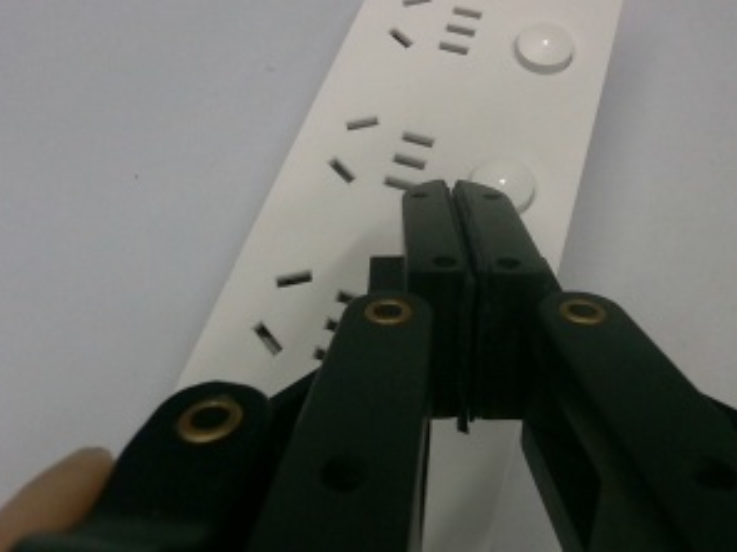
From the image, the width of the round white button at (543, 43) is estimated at 1.5 cm.
